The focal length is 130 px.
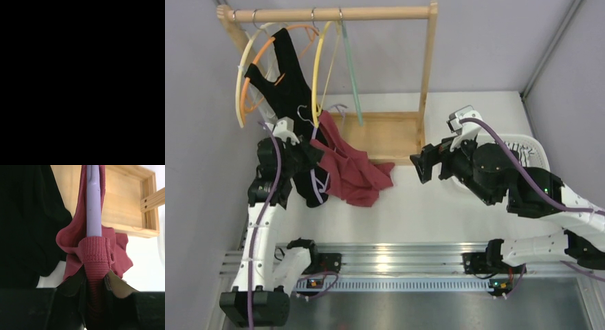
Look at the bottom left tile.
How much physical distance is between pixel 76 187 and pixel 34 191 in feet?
0.628

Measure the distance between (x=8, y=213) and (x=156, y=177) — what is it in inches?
23.62

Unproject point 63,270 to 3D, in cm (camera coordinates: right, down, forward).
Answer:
(-4.7, 5.9, 34.6)

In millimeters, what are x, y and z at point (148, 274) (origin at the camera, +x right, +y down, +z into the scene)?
(234, 95, 455)

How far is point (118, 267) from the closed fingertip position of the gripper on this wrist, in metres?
0.232

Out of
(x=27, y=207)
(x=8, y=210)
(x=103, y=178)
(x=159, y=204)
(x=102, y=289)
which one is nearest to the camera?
(x=102, y=289)

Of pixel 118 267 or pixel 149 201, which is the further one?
pixel 149 201

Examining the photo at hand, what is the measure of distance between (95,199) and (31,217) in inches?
7.02

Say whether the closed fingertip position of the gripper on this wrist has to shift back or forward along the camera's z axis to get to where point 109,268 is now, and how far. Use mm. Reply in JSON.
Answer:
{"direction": "back", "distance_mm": 44}

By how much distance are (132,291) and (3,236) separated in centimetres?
22.5

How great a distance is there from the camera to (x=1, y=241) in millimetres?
234

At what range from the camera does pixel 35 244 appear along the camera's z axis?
28.8 cm

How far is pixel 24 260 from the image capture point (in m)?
0.286

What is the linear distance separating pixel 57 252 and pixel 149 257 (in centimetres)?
34.2

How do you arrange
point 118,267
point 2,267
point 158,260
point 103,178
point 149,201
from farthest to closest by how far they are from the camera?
point 158,260
point 149,201
point 118,267
point 2,267
point 103,178

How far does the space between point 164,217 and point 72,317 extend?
60.8 centimetres

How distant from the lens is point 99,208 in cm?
11.3

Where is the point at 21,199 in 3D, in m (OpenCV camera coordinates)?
(-0.095, -0.074, 0.216)

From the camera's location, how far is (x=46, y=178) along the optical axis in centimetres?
25.0

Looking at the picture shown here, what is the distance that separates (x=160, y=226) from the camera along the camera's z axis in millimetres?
514

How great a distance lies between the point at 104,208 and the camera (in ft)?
1.358

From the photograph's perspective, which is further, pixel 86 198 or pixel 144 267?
pixel 144 267

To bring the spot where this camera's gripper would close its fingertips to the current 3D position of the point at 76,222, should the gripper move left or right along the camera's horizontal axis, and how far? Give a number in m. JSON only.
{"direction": "left", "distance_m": 0.021}

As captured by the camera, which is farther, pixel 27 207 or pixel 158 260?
pixel 158 260

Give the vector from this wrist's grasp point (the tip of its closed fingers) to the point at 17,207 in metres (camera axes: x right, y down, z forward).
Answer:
(-0.117, -0.083, 0.072)

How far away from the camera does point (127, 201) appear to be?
0.454 metres

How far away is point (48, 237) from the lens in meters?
0.298
